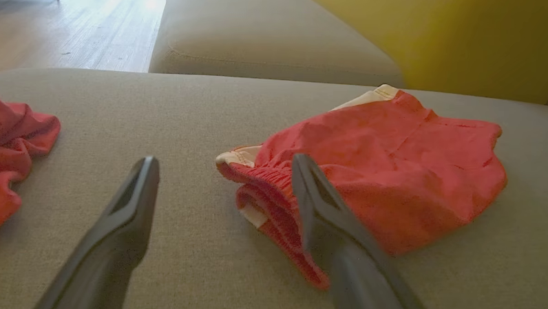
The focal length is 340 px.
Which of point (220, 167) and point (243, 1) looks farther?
point (243, 1)

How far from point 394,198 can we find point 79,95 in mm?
343

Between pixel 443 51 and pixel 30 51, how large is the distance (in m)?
1.475

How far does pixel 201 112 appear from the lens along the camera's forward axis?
0.370m

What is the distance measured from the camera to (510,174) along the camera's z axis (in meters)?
0.391

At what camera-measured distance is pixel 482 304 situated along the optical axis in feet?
0.829

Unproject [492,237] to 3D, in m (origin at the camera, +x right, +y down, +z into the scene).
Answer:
(0.179, 0.068, 0.305)

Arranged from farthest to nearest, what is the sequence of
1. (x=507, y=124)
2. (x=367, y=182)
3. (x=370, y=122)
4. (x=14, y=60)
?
1. (x=14, y=60)
2. (x=507, y=124)
3. (x=370, y=122)
4. (x=367, y=182)

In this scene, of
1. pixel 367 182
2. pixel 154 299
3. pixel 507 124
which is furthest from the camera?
pixel 507 124

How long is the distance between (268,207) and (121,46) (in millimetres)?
1512

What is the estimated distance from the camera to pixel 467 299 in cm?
25.2

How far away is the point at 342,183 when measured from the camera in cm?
21.5

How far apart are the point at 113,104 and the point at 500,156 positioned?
0.444 metres

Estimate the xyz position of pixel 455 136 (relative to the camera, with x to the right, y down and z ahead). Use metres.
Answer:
(0.191, -0.020, 0.386)

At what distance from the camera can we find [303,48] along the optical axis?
0.733m

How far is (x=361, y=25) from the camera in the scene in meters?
1.060

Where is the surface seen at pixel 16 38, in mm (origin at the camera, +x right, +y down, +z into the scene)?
(-1149, -518, 1321)

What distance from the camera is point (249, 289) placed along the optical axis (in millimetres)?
217

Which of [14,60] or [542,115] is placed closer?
[542,115]

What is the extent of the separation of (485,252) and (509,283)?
2.6 centimetres

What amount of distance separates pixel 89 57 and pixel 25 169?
1.295m

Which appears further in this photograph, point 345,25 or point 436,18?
point 345,25

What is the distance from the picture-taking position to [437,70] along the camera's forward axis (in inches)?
31.02
